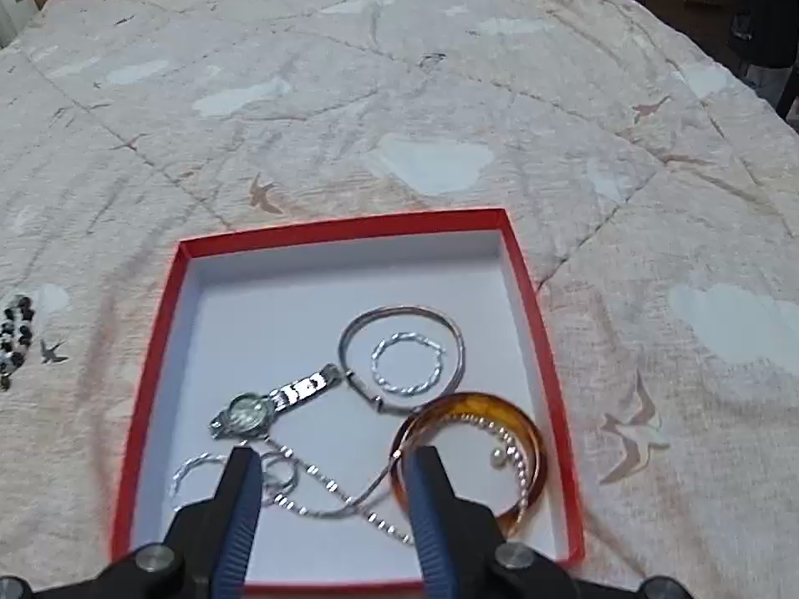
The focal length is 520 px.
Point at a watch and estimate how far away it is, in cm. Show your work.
Position in the image: (250, 413)
Edge pixels: (211, 429), (326, 389)
Span in the image = sqrt((326 - 211)^2 + (429 - 389)^2) = 122 px
True span: about 6.8 cm
Distance from the camera = focal length * true span / span in the image = 520 * 6.8 / 122 = 29.0 cm
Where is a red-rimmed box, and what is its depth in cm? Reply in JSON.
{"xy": [255, 312], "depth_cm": 31.9}
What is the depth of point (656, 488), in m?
0.199
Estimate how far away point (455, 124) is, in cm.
41.2
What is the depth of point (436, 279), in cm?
31.0
